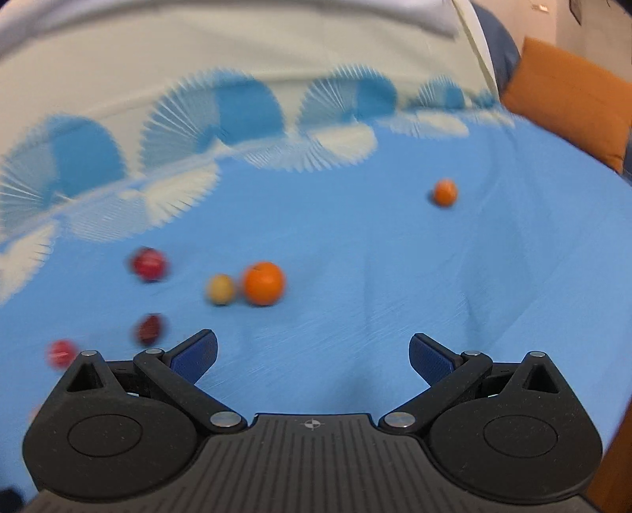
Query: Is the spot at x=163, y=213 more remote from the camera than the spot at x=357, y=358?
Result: yep
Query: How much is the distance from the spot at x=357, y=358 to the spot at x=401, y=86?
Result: 65.4 cm
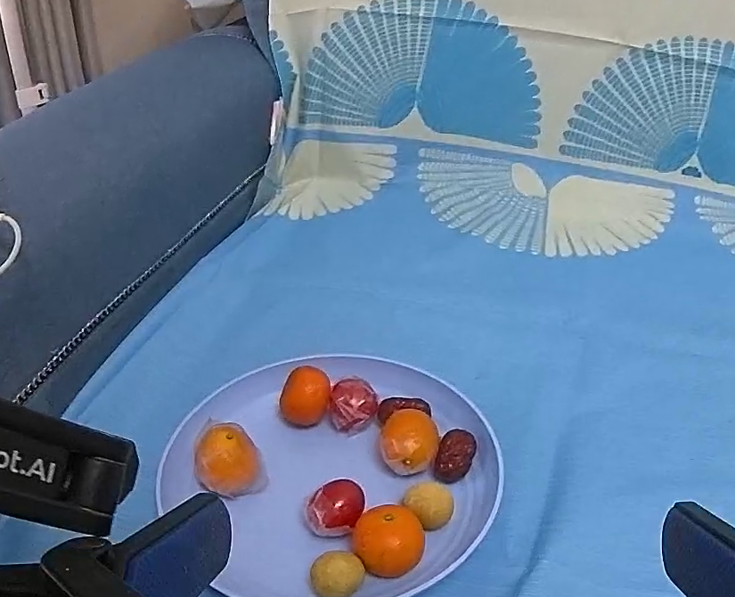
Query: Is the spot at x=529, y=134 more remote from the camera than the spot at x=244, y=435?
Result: yep
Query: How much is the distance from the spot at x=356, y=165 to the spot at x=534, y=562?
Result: 51.5 cm
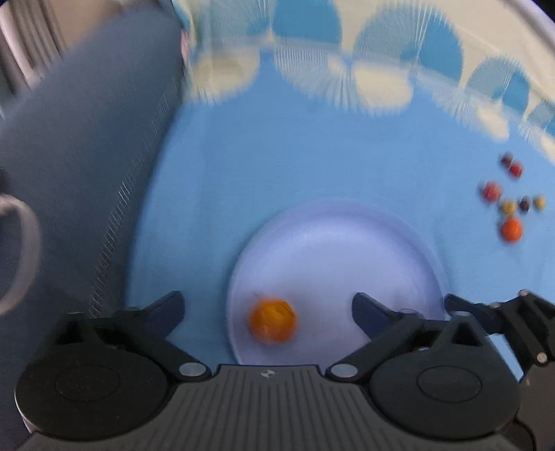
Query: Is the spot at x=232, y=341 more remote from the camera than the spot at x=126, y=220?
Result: nope
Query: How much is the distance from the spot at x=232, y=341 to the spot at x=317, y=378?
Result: 14.1 cm
